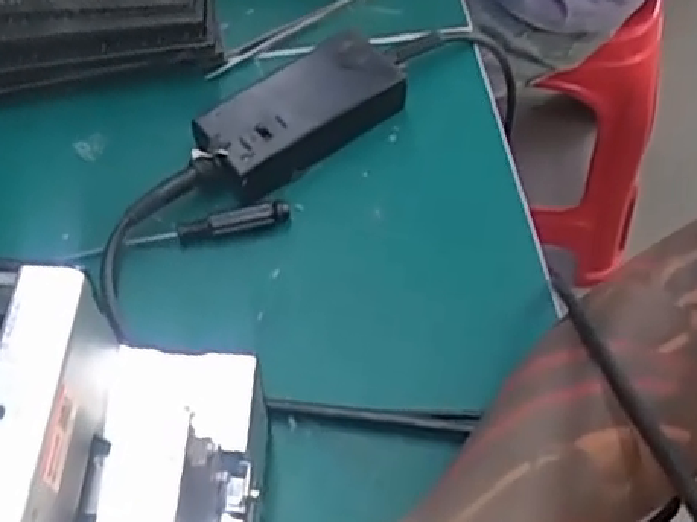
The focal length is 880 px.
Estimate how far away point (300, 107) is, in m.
0.48
